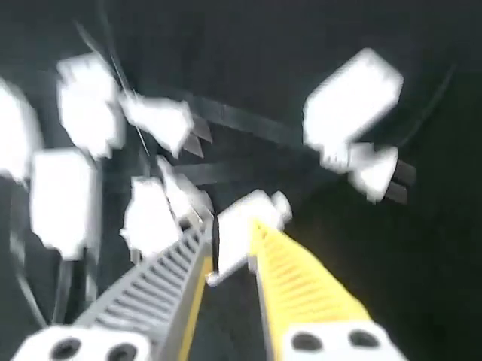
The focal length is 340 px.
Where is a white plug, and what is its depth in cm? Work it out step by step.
Pixel: (64, 177)
Edge pixels: (30, 201), (95, 205)
Size in the image = sqrt((95 - 30)^2 + (205 - 201)^2) = 65 px
True size ≈ 3.7 cm
Depth = focal length * true size / size in the image = 340 * 3.7 / 65 = 19.4 cm
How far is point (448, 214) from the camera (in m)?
0.186
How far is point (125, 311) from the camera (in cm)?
8.3
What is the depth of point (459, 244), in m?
0.183
